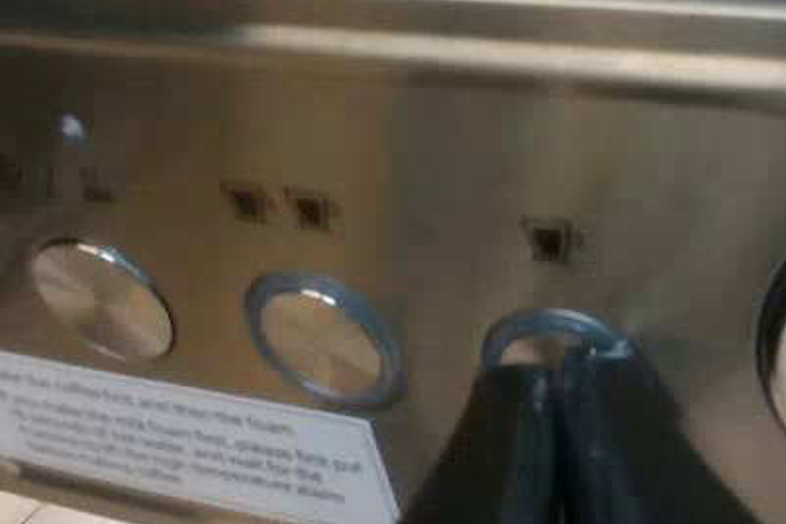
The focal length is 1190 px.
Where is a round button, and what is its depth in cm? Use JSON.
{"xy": [91, 287], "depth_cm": 14.6}
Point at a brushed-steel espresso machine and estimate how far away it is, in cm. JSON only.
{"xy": [379, 34], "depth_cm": 10.9}
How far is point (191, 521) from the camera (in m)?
0.171
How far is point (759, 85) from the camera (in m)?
0.098
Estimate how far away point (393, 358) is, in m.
0.134
